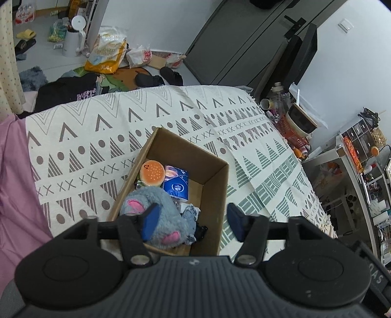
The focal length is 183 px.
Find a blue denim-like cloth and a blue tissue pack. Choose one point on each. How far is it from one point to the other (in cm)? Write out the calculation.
Blue denim-like cloth: pixel (191, 212), depth ≈ 27.2 cm
Blue tissue pack: pixel (176, 186), depth ≈ 34.1 cm
Difference in the image plane ≈ 4.3 cm
Depth difference = 34.1 − 27.2 = 6.9 cm
Straight-line distance = √(difference in the image plane² + depth difference²) = √(4.3² + 6.9²) = 8.1 cm
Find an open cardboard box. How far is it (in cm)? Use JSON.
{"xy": [212, 176], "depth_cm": 37.9}
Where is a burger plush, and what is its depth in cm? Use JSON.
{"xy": [152, 174], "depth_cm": 32.4}
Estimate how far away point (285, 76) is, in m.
0.75
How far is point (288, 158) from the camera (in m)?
0.68
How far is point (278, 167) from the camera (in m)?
0.61
